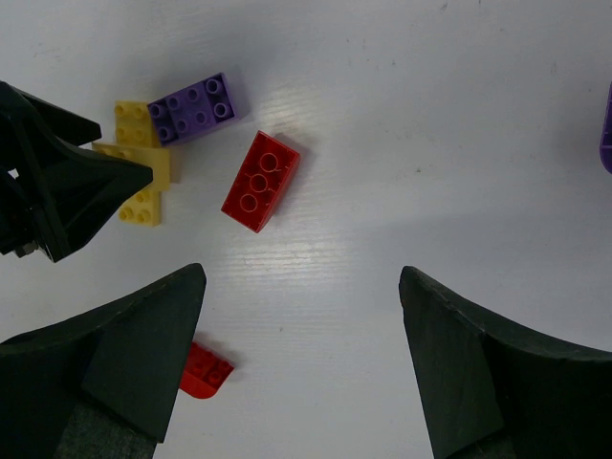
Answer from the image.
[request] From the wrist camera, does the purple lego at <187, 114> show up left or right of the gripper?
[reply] left
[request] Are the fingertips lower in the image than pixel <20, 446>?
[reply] No
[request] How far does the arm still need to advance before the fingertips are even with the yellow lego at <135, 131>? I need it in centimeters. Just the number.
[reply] 14.4
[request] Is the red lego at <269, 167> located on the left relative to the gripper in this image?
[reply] Yes
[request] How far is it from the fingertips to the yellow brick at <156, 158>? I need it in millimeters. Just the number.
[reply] 180
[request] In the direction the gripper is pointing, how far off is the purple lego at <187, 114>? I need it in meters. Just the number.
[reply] 0.146
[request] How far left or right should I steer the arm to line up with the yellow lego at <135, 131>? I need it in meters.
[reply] left: 0.125
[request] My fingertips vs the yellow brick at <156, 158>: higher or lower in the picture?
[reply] Lower
